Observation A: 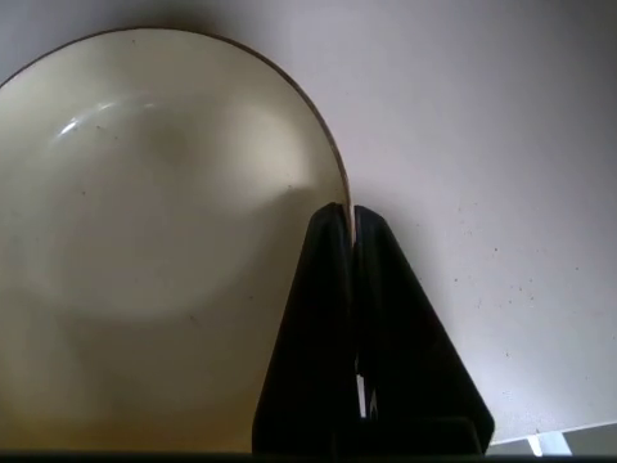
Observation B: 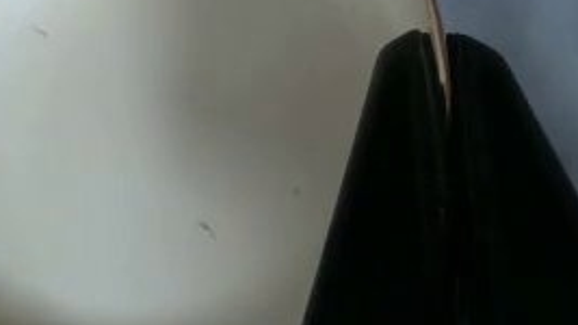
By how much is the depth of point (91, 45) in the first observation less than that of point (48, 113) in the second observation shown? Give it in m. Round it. 0.03 metres
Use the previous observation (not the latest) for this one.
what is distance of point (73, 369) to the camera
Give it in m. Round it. about 0.16 metres
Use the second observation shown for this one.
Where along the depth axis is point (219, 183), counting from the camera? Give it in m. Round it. about 0.17 metres
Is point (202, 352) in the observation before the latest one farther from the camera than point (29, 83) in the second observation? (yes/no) no
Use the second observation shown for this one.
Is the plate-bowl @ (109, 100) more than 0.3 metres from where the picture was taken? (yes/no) no
